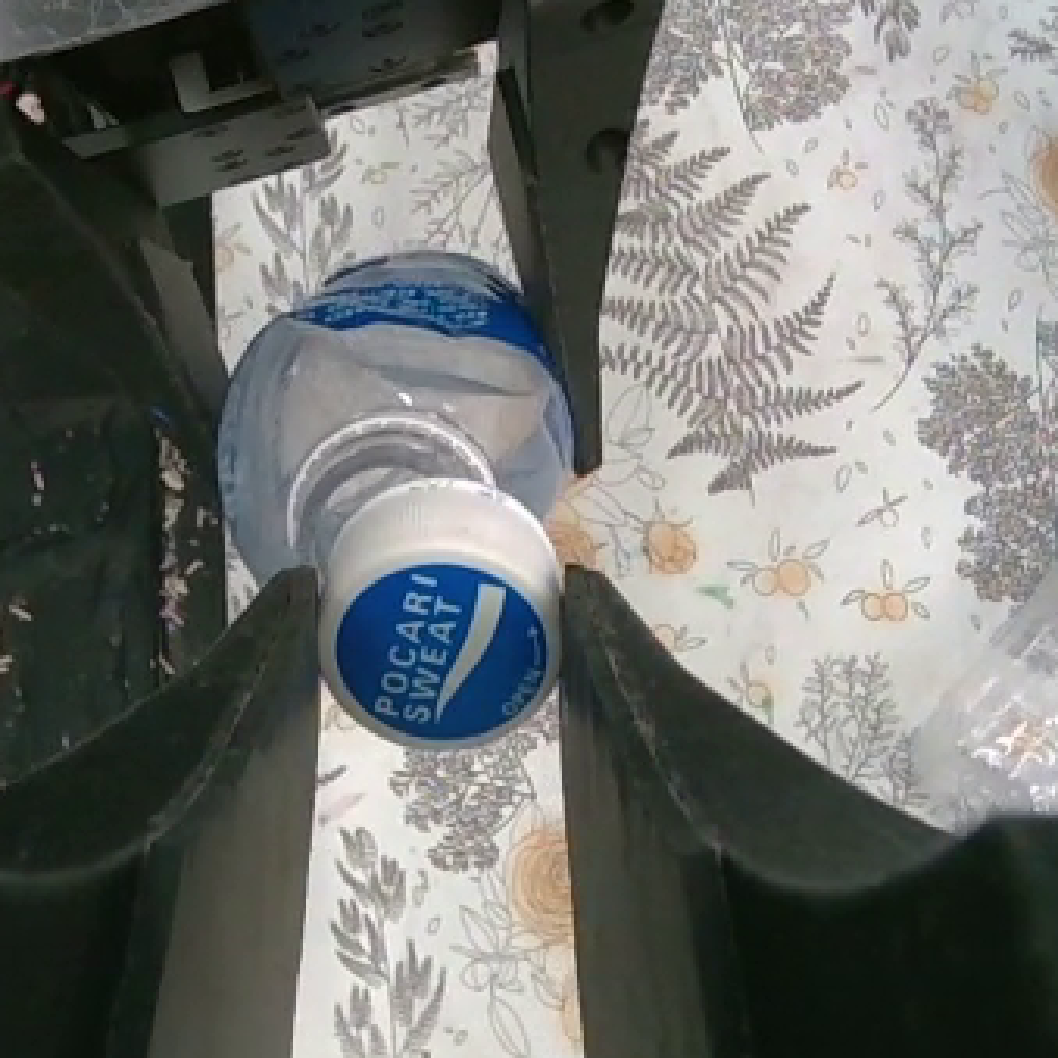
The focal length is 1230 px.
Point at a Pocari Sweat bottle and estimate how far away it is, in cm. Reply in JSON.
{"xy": [397, 438], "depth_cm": 18.1}
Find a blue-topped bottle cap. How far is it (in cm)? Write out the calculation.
Location: (438, 628)
Opposite edges: (434, 744), (445, 482)
Span in the image = sqrt((445 - 434)^2 + (744 - 482)^2) = 262 px
True span: about 3.1 cm
Distance = focal length * true span / span in the image = 1230 * 3.1 / 262 = 14.6 cm
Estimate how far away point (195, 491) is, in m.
0.45
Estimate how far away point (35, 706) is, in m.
0.41
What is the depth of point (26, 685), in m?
0.42
